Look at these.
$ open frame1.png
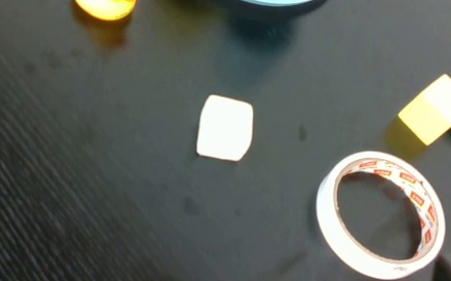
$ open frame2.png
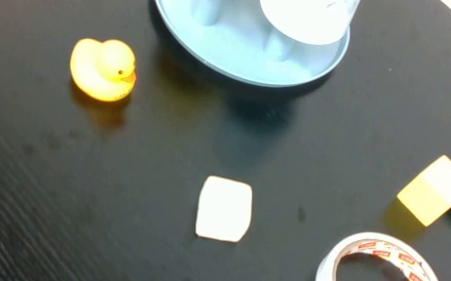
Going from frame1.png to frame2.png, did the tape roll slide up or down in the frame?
down
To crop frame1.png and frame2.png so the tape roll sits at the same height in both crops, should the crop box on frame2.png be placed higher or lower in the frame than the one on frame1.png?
lower
